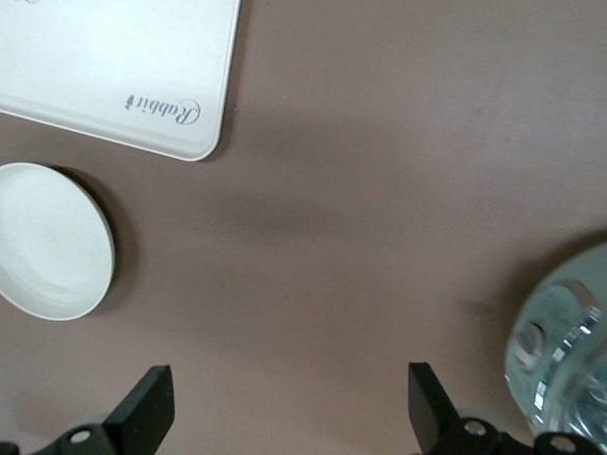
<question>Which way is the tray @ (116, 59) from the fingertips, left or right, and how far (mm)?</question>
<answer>200 millimetres left</answer>
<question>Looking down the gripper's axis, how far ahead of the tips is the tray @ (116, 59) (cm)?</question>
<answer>28.5 centimetres</answer>
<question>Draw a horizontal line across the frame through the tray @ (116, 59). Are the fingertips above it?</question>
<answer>no</answer>
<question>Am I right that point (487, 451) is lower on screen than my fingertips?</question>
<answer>yes</answer>
